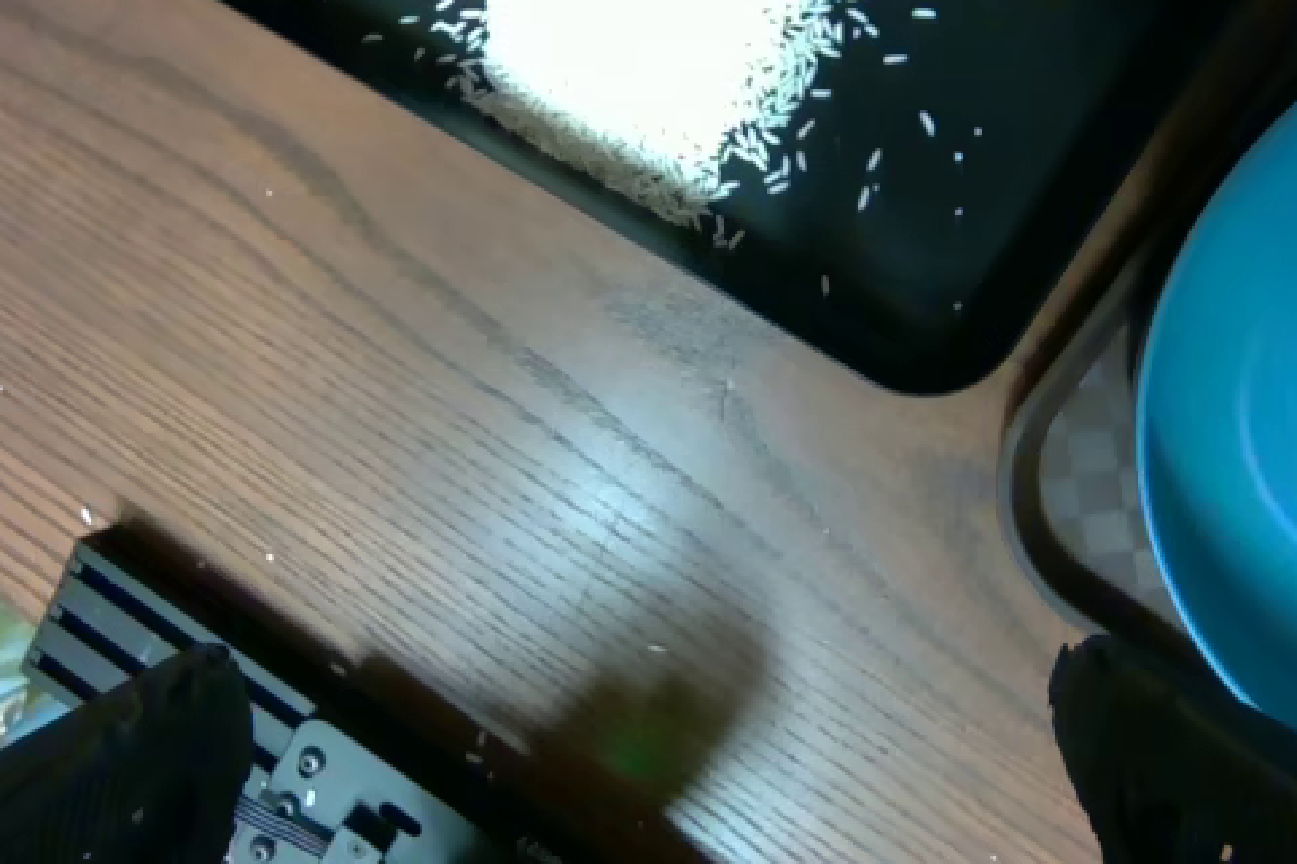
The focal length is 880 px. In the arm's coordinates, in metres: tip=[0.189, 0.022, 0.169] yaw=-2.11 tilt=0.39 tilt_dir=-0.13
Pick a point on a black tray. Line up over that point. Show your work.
Black tray: pixel (1053, 57)
Going straight down, the gripper lands at: (736, 435)
Offset right in the image ~ 0.086 m
Offset up in the image ~ 0.111 m
Image right, in the arm's axes = (cos(yaw), sin(yaw)) = (cos(-2.11), sin(-2.11)) = (-0.513, -0.858)
Image up, in the arm's axes = (-sin(yaw), cos(yaw)) = (0.858, -0.513)
Move = offset right * image right + offset up * image up = 0.086 * (-0.513, -0.858) + 0.111 * (0.858, -0.513) = (0.051, -0.131) m
New position = tip + move = (0.189, 0.022) + (0.051, -0.131) = (0.240, -0.109) m
Distance to move = sqrt(0.051**2 + (-0.131)**2) = 0.141 m
Already lined up (within 0.02 m)? 0.141 >= 0.02, so no
